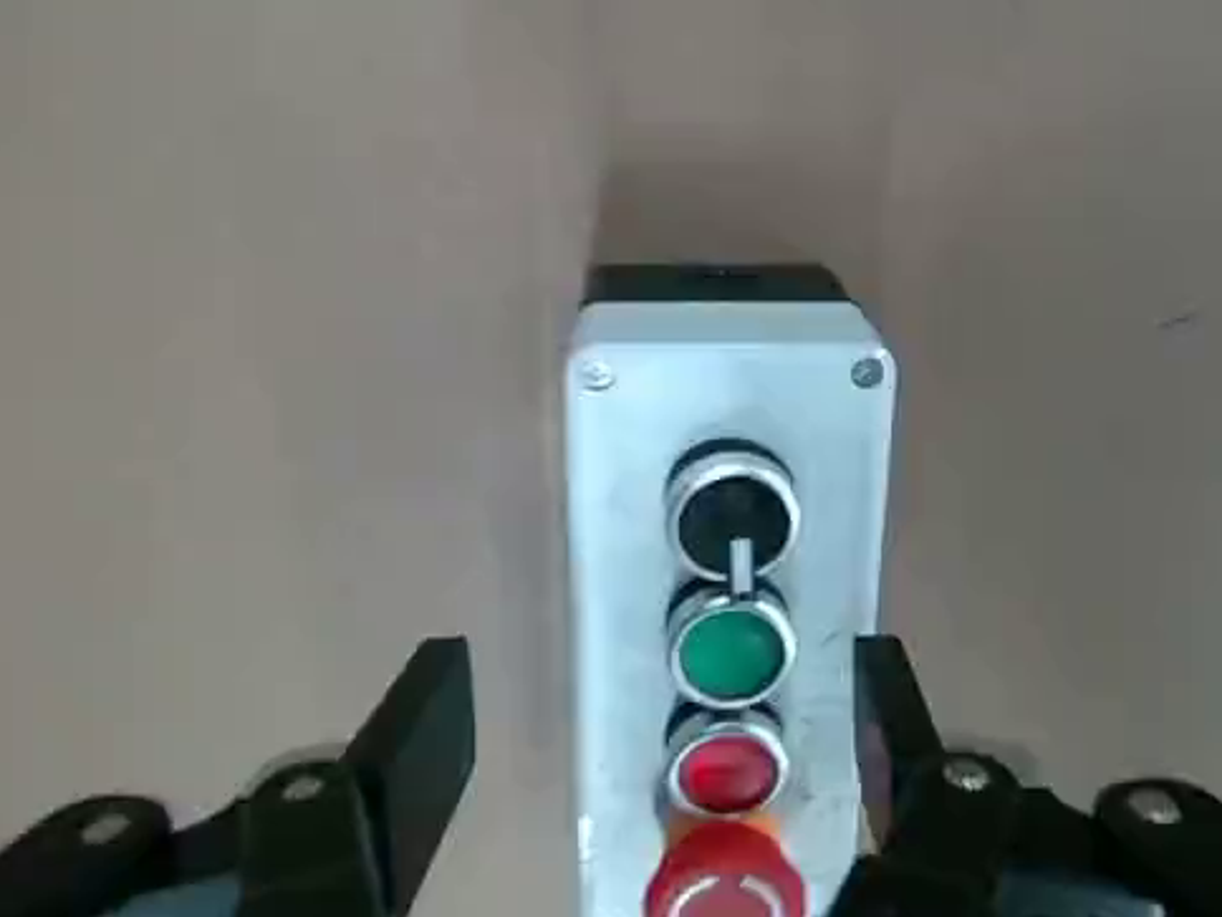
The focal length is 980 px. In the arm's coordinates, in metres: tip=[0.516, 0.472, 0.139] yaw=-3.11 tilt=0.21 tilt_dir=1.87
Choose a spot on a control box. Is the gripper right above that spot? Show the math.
Control box: at (728, 392)
Spot straight below the gripper: (668, 514)
Gap right in the picture ≈ 0.014 m
Gap up in the picture ≈ 0.023 m
Picture right, in the arm's axes = (cos(yaw), sin(yaw)) = (cos(-3.11), sin(-3.11)) = (-1.000, -0.032)
Picture up, in the arm's axes = (-sin(yaw), cos(yaw)) = (0.032, -1.000)
Move = gap right · picture right + gap up · picture up = 0.014 · (-1.000, -0.032) + 0.023 · (0.032, -1.000) = (-0.013, -0.023) m
Goal = tip + move = (0.516, 0.472) + (-0.013, -0.023) = (0.503, 0.449) m
Distance to move = √((-0.013)² + (-0.023)²) = 0.026 m
Lined up (within 0.02 m)? 0.026 ≥ 0.02, so no
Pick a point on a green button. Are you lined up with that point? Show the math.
Green button: at (733, 653)
Spot straight below the gripper: (668, 514)
Gap right in the picture ≈ 0.013 m
Gap up in the picture ≈ -0.034 m
Picture right, in the arm's axes = (cos(yaw), sin(yaw)) = (cos(-3.11), sin(-3.11)) = (-1.000, -0.032)
Picture up, in the arm's axes = (-sin(yaw), cos(yaw)) = (0.032, -1.000)
Move = gap right · picture right + gap up · picture up = 0.013 · (-1.000, -0.032) + (-0.034) · (0.032, -1.000) = (-0.014, 0.034) m
Goal = tip + move = (0.516, 0.472) + (-0.014, 0.034) = (0.502, 0.506) m
Distance to move = √((-0.014)² + 0.034²) = 0.037 m
Lined up (within 0.02 m)? 0.037 ≥ 0.02, so no
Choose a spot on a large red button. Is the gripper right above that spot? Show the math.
Large red button: at (728, 875)
Spot straight below the gripper: (668, 514)
Gap right in the picture ≈ 0.010 m
Gap up in the picture ≈ -0.085 m
Picture right, in the arm's axes = (cos(yaw), sin(yaw)) = (cos(-3.11), sin(-3.11)) = (-1.000, -0.032)
Picture up, in the arm's axes = (-sin(yaw), cos(yaw)) = (0.032, -1.000)
Move = gap right · picture right + gap up · picture up = 0.010 · (-1.000, -0.032) + (-0.085) · (0.032, -1.000) = (-0.013, 0.085) m
Goal = tip + move = (0.516, 0.472) + (-0.013, 0.085) = (0.503, 0.557) m
Distance to move = √((-0.013)² + 0.085²) = 0.086 m
Lined up (within 0.02 m)? 0.086 ≥ 0.02, so no
